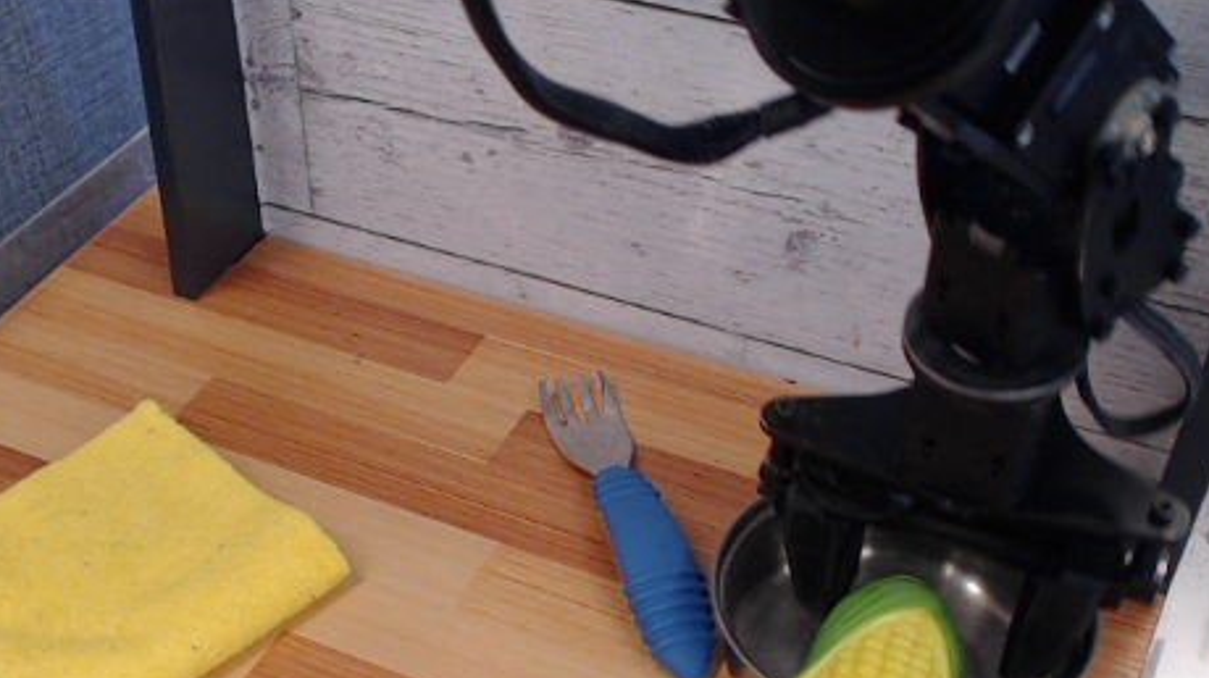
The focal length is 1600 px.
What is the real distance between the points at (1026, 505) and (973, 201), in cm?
8.3
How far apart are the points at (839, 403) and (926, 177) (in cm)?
8.3
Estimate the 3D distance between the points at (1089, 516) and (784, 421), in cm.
7.6
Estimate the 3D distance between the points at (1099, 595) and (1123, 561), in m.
0.010
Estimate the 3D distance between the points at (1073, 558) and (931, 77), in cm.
18.7
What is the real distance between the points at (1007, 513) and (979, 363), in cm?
4.8
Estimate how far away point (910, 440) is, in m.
0.378
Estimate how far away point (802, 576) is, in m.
0.430
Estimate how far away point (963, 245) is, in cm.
33.1
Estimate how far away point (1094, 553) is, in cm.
38.7
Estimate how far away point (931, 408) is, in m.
0.366
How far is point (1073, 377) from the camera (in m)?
0.346
